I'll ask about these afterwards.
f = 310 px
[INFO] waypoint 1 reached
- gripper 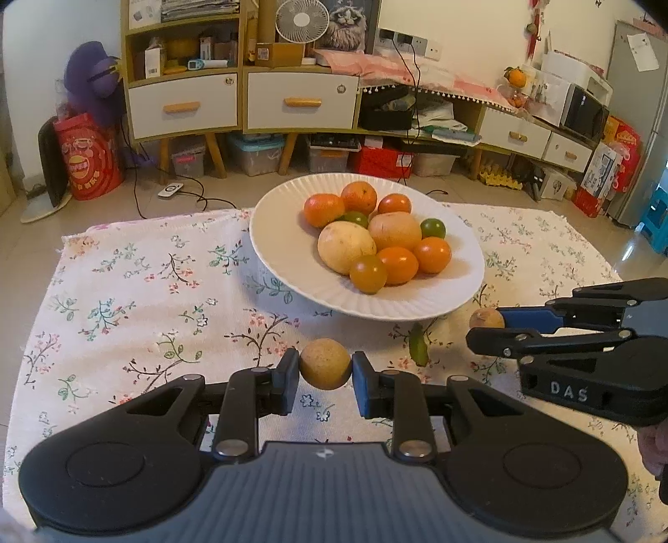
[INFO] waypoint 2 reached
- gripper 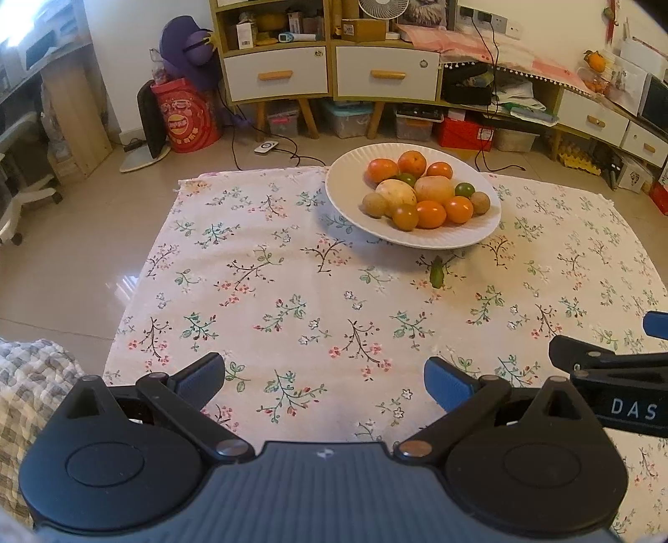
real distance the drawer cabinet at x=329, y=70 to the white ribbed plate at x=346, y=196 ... 843 mm
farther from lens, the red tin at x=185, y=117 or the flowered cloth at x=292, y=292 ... the red tin
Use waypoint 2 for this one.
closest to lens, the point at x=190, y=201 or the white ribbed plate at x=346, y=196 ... the white ribbed plate at x=346, y=196
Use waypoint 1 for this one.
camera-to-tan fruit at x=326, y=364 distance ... 141 mm
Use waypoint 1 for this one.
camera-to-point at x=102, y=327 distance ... 204 mm
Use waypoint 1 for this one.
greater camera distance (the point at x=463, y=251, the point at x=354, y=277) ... the point at x=463, y=251
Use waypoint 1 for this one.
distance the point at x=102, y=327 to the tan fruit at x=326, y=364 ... 191 mm
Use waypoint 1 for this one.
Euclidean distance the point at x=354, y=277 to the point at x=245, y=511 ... 202 mm
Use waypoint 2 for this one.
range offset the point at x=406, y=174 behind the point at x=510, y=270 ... 62 mm
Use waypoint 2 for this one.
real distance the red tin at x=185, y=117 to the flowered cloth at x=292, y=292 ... 1165 mm
